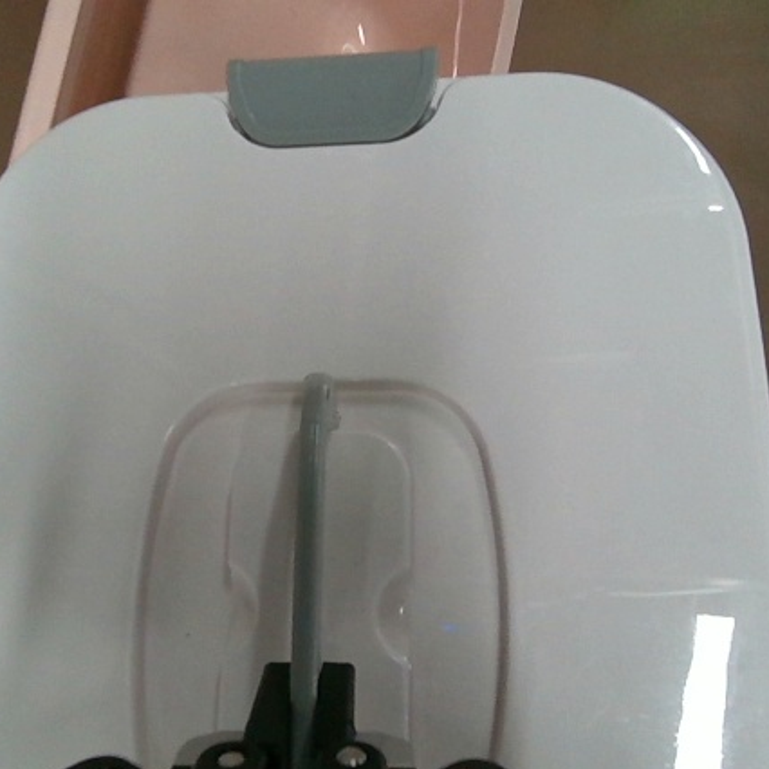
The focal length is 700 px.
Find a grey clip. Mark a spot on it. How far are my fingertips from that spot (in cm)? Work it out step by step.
Where the fingertips would meet: at (306, 705), depth ≈ 16.4 cm
Grey clip: at (351, 98), depth ≈ 19.6 cm
Ahead = object depth - fingertip depth = 19.6 - 16.4 = 3.2 cm
Right of the fingertips ≈ 1.1 cm
Down from the fingertips ≈ -15.9 cm
Total distance = √(ahead² + right² + down²) = √(3.2² + 1.1² + (-15.9)²) = 16.3 cm
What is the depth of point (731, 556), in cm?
16.8
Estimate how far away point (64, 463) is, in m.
0.190
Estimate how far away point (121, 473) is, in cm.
19.2
